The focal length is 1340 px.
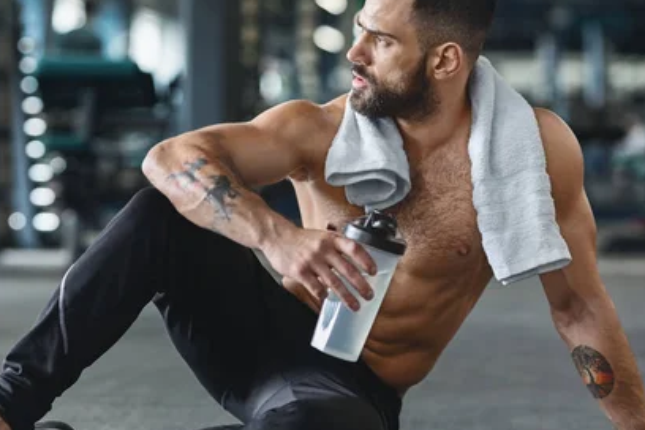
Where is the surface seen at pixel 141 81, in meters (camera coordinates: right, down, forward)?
(-0.86, -0.63, 6.30)

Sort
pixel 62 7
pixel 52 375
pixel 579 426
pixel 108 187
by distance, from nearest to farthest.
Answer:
1. pixel 52 375
2. pixel 579 426
3. pixel 108 187
4. pixel 62 7

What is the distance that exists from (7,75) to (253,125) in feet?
20.8

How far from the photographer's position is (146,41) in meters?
20.4

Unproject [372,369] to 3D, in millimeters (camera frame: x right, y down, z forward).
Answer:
(73, 225, 1953)

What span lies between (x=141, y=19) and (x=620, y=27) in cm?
1018

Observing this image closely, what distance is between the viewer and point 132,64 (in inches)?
242

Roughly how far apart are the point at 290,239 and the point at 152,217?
0.26 meters

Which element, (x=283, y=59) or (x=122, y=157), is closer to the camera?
(x=122, y=157)

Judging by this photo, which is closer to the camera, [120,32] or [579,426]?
[579,426]

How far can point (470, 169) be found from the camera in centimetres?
190

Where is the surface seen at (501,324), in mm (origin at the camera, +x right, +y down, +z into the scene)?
(609, 373, 4567)

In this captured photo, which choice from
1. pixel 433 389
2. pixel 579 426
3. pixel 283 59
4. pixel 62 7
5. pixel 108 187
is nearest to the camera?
pixel 579 426

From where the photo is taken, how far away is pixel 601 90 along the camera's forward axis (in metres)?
11.2

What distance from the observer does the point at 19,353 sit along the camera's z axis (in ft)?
5.72

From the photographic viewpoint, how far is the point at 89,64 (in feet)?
20.3

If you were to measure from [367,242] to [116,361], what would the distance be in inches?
82.0

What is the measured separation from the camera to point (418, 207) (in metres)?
1.90

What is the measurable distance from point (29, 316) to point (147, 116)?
260cm

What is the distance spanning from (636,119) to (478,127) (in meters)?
8.17

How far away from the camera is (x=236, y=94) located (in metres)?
6.67

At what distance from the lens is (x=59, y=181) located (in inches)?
246

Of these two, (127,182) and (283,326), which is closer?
(283,326)
